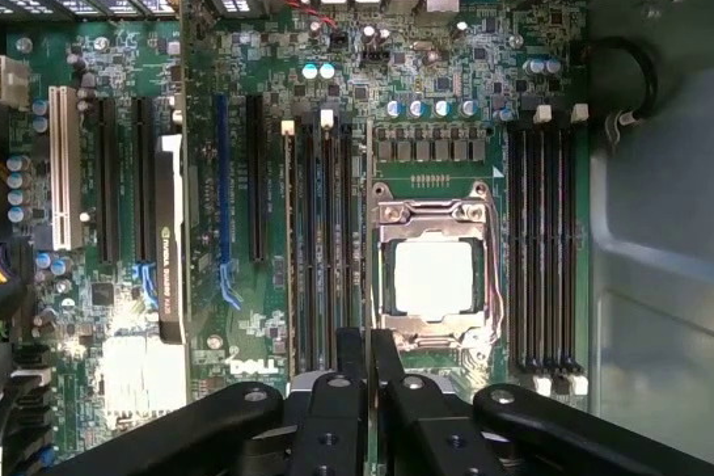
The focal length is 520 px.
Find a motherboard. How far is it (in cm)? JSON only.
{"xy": [237, 192], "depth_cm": 28.6}
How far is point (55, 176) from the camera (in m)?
0.267
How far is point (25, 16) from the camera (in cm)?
27.2
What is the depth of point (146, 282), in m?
0.272
